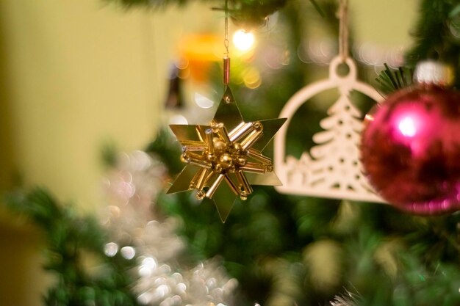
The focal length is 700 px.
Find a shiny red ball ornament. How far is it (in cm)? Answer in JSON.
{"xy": [417, 145], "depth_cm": 29.8}
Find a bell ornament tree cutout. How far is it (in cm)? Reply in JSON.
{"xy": [331, 142], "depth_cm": 38.4}
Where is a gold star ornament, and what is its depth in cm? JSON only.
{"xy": [225, 155], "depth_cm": 32.4}
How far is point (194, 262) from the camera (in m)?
0.43
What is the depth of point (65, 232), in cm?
42.5
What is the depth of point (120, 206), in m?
0.49
